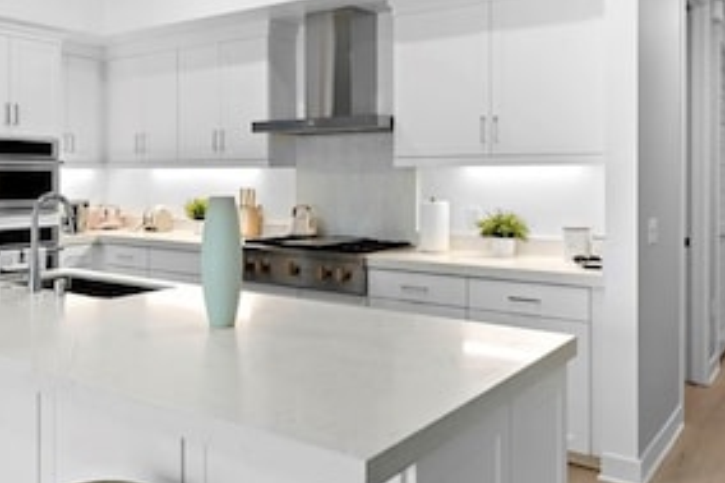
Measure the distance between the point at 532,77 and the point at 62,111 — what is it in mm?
3290

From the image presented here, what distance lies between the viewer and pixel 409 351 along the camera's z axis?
1944mm

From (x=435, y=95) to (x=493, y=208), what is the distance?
2.66ft

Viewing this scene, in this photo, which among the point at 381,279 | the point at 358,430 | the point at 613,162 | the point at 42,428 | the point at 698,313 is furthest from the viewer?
the point at 698,313

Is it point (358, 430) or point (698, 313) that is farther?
point (698, 313)

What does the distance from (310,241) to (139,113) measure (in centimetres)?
180

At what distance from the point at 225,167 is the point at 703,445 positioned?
3.19 meters

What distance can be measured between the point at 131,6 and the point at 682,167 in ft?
11.8

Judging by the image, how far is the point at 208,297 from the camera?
6.78 ft

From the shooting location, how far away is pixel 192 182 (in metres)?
5.86

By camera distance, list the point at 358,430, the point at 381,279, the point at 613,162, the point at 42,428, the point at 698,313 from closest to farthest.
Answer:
the point at 358,430 → the point at 42,428 → the point at 613,162 → the point at 381,279 → the point at 698,313

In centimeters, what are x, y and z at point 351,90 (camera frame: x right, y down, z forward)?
(-9, -94, 471)

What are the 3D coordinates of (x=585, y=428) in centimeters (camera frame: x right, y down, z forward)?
(98, 83, 378)

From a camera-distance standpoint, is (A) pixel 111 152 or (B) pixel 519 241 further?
(A) pixel 111 152

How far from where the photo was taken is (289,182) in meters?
5.37

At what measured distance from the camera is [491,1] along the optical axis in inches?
161

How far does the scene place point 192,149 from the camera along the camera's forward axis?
528 centimetres

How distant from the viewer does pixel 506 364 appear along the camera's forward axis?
1847mm

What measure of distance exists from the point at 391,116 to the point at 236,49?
49.5 inches

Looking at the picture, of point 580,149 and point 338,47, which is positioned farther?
point 338,47

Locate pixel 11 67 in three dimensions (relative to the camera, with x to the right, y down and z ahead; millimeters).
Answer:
(-2343, -1157, 4705)

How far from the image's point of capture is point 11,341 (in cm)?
186

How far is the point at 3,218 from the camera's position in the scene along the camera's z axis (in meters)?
4.70
